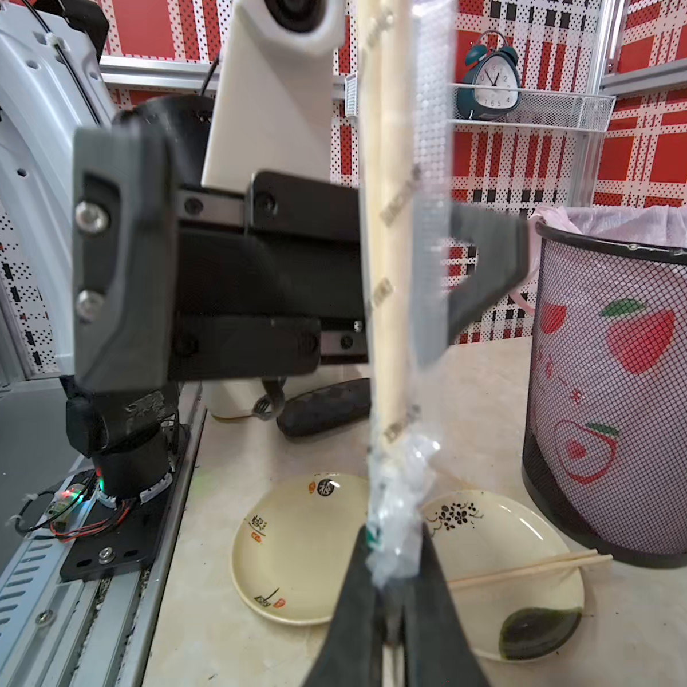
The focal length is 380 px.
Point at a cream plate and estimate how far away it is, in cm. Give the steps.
Pixel: (295, 535)
Edges: (268, 618), (319, 473)
Span in the image = √((319 − 268)² + (618 − 473)²) = 154 px
Actual span ≈ 14.3 cm
Distance from the camera = focal length × actual span / span in the image = 380 × 14.3 / 154 = 35.3 cm
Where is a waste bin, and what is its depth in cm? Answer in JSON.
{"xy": [677, 337], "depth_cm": 27.5}
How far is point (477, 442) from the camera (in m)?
0.514
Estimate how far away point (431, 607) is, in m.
0.070
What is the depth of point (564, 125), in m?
0.692
